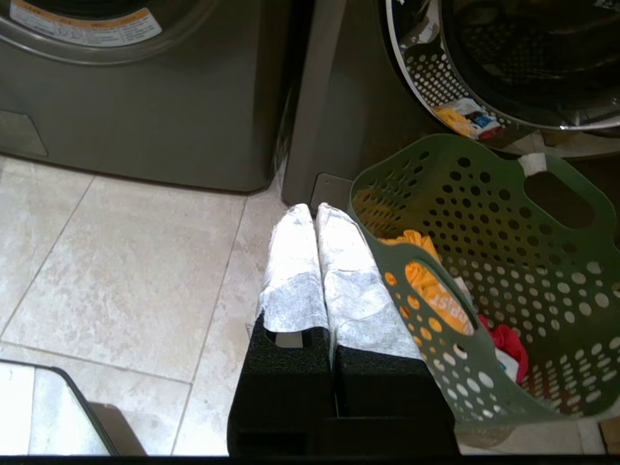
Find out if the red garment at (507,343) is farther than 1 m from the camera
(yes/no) No.
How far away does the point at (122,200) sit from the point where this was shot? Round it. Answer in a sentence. The camera sees the point at (122,200) at a depth of 0.86 m.
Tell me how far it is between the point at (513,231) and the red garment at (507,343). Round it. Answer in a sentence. The straight-line distance between the point at (513,231) and the red garment at (507,343) is 0.19 m.
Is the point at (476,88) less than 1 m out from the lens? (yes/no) Yes.
